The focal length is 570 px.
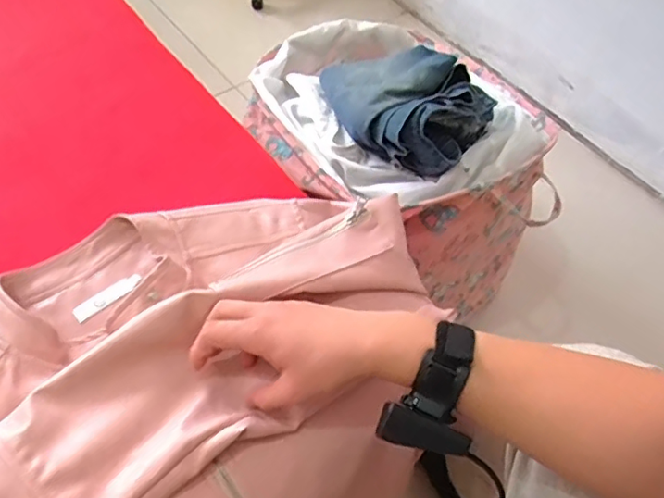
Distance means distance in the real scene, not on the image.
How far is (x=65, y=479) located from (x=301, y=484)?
7.42 inches

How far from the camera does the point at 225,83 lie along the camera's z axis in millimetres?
1495

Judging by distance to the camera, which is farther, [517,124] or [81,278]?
[517,124]

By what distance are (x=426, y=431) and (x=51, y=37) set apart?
2.375 feet

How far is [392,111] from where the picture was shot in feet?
2.457

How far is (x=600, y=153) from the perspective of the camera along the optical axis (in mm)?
1425

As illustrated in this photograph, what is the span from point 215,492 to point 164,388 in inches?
3.92

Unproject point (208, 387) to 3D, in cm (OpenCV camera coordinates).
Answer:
(-10.9, 12.3, 51.6)

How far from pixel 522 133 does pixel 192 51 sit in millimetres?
1024

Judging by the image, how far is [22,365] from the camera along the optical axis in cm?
51.4

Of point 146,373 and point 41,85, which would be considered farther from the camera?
point 41,85

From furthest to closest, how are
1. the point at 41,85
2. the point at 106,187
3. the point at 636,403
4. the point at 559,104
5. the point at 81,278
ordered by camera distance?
1. the point at 559,104
2. the point at 41,85
3. the point at 106,187
4. the point at 81,278
5. the point at 636,403

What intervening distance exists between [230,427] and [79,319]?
0.201 metres

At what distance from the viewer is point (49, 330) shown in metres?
0.536

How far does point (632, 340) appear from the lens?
135.9 centimetres

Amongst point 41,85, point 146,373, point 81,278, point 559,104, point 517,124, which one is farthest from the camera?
point 559,104

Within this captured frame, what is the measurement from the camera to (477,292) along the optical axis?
102.2cm

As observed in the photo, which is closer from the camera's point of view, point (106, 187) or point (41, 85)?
point (106, 187)

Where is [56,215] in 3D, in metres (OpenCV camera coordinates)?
(-0.304, -0.037, 0.649)

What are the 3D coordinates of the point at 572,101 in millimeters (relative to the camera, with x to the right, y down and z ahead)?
(625, -384, 1462)

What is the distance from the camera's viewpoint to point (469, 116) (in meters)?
0.769

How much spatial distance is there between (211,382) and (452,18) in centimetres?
134.2

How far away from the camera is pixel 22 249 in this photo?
0.627 meters
